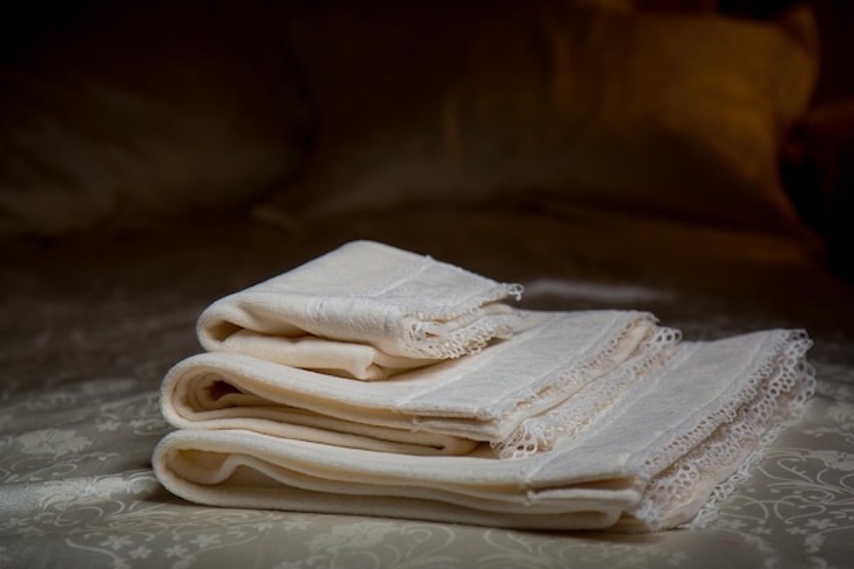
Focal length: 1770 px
- camera to the folded linen napkin at 529,490 distance pls
In meters, please. No need to be exact.
- The folded linen napkin at 529,490 sits about 0.89 metres away.
- How much distance separates the camera from the surface at 247,479 (meters)? No need to be exact.
- Its depth is about 0.97 metres.
- Can you tell if the surface at 737,348 is more than 1.6 metres away from the camera?
- no
- In the actual world, the folded linen napkin at 529,490 is how far from the surface at 832,426 (meters)? No need to be exact.
- roughly 0.26 metres
